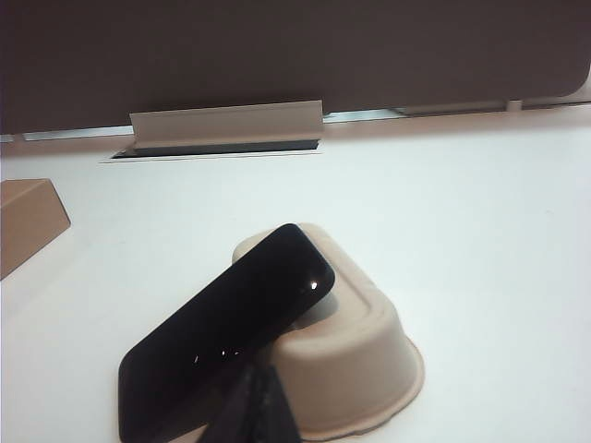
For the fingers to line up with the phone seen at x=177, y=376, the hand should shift 7 cm left.
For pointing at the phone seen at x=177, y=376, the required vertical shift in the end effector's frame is down.
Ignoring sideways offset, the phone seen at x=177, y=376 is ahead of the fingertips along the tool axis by 11 cm.
